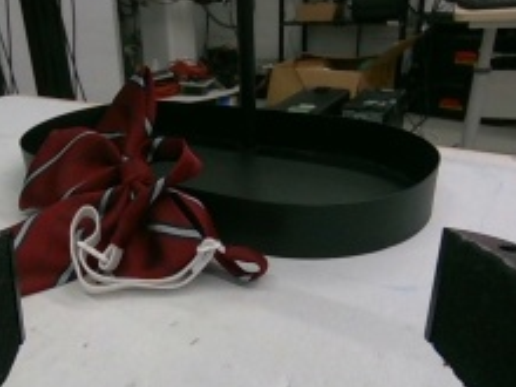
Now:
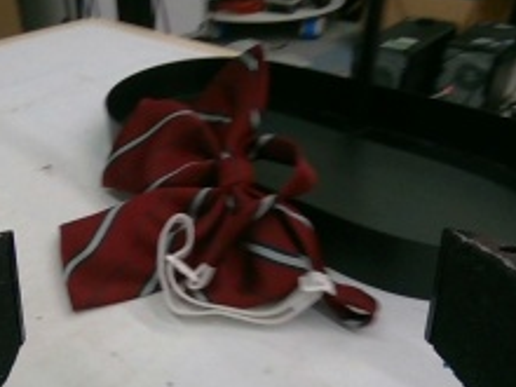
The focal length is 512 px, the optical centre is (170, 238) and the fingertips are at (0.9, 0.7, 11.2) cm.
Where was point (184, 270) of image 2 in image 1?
[93, 253]
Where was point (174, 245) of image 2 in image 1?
[84, 233]
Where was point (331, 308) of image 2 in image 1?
[227, 269]
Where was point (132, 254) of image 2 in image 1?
[48, 251]
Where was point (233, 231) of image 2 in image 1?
[134, 214]
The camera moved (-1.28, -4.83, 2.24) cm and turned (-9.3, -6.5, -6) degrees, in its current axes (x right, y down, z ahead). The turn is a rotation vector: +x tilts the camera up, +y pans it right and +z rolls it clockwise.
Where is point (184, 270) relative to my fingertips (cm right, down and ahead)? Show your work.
Same point in image 1: (93, 253)
Lens distortion: small
Without the rotation = (93, 253) rotated by (9.3, 6.5, 6) degrees = (154, 165)
Parallax in y = 165 - 270 = -105 px
Pixels from centre = 165 - 238 = -73 px
Depth = (focal length × move down - pixels from centre × move ahead) / parallax = (512 × (-4.83) - (-73) × 2.24) / (-105) = (-2472.96 - (-163.52)) / (-105) = -2309.44 / (-105) = 22.0 cm
Right of the camera = (x - centre x) × depth / focal length = (184 - 170) × 22.0 / 512 = 0.6 cm
Down from the camera = (y - centre y) × depth / focal length = (270 - 238) × 22.0 / 512 = 1.4 cm
From the fingertips = (right, down, depth) - fingertips = (0.6, 1.4, 22.0) - (0.9, 0.7, 11.2) = (-0.3, 0.7, 10.8) cm
Between the fingers? no
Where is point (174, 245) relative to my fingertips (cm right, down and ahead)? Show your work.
Same point in image 1: (84, 233)
Lens distortion: small
Without the rotation = (84, 233) rotated by (9.3, 6.5, 6) degrees = (147, 144)
Parallax in y = 144 - 245 = -101 px
Pixels from centre = 144 - 238 = -94 px
Depth = (focal length × move down - pixels from centre × move ahead) / parallax = (512 × (-4.83) - (-94) × 2.24) / (-101) = (-2472.96 - (-210.56)) / (-101) = -2262.4 / (-101) = 22.4 cm
Right of the camera = (x - centre x) × depth / focal length = (174 - 170) × 22.4 / 512 = 0.2 cm
Down from the camera = (y - centre y) × depth / focal length = (245 - 238) × 22.4 / 512 = 0.3 cm
From the fingertips = (right, down, depth) - fingertips = (0.2, 0.3, 22.4) - (0.9, 0.7, 11.2) = (-0.7, -0.4, 11.2) cm
Between the fingers? no
